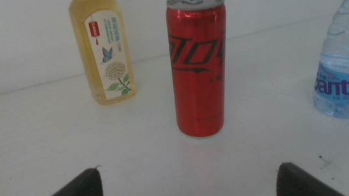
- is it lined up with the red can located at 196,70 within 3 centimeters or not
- yep
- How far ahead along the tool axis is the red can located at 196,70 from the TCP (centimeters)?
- 17.2 centimeters
